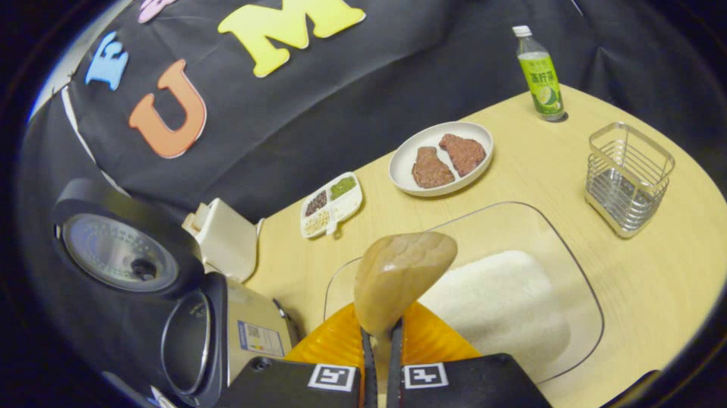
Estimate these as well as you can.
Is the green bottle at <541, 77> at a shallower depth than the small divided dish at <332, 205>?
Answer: yes
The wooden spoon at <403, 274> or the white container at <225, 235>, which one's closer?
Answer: wooden spoon
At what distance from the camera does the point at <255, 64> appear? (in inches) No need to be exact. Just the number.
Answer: 20
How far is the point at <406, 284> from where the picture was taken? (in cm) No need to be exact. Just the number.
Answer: 8
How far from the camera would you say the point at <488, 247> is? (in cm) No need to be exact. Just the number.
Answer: 27
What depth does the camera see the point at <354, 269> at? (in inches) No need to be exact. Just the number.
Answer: 15
